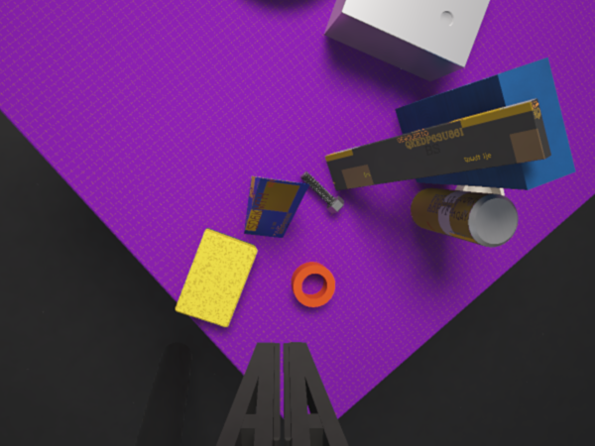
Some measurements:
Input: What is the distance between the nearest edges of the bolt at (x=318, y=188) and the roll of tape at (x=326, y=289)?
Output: Roughly 6 cm.
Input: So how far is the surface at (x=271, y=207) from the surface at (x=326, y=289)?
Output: Roughly 14 cm.
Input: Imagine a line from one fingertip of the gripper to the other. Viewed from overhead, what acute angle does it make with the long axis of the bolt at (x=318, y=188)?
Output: Roughly 43 deg.
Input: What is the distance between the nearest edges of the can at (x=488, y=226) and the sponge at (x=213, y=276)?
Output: Roughly 20 cm.
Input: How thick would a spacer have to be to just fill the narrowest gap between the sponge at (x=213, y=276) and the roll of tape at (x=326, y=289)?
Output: Roughly 6 cm.
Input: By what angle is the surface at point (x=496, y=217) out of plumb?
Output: Roughly 90 deg.
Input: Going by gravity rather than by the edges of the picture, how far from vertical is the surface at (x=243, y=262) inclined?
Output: Roughly 90 deg.
